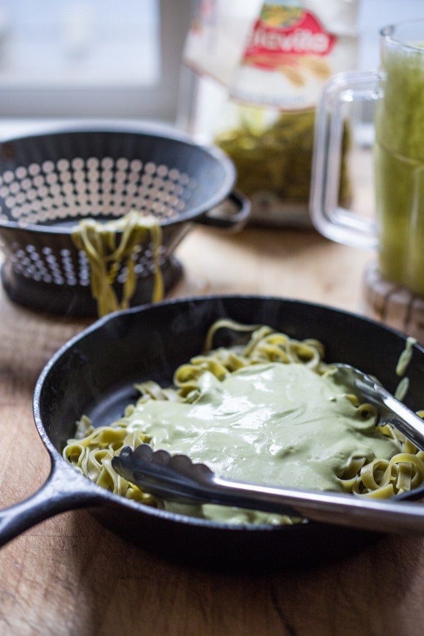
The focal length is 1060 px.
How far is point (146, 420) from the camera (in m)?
0.734
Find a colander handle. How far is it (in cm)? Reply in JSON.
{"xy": [228, 213], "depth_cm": 101.2}
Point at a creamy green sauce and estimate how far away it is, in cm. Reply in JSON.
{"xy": [265, 430], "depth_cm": 70.8}
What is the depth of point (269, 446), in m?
0.692
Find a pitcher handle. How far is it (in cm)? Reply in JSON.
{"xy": [331, 161], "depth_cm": 90.5}
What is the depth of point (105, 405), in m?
0.778
